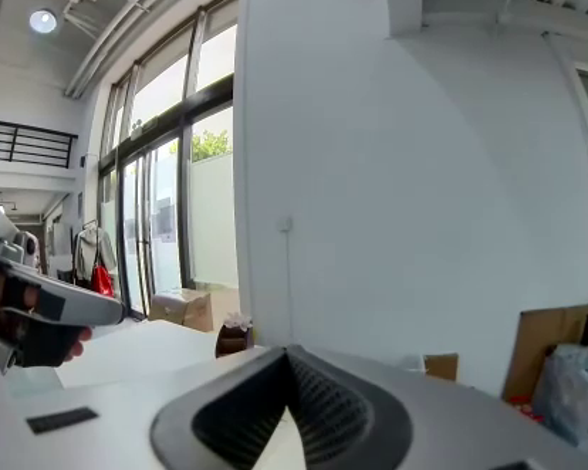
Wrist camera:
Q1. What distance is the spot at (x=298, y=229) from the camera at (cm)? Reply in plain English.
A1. The spot at (x=298, y=229) is at a depth of 127 cm.

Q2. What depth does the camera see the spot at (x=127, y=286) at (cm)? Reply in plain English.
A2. In this image, the depth of the spot at (x=127, y=286) is roughly 283 cm.

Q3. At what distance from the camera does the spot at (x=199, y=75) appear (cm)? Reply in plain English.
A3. From where the picture was taken, the spot at (x=199, y=75) is about 225 cm away.

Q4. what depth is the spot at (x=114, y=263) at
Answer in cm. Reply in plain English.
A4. The spot at (x=114, y=263) has a depth from the camera of 284 cm.

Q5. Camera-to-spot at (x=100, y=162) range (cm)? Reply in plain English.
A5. From the lens, the spot at (x=100, y=162) is about 335 cm away.

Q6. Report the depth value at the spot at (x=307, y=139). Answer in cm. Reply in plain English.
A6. The distance between the lens and the spot at (x=307, y=139) is 124 cm.

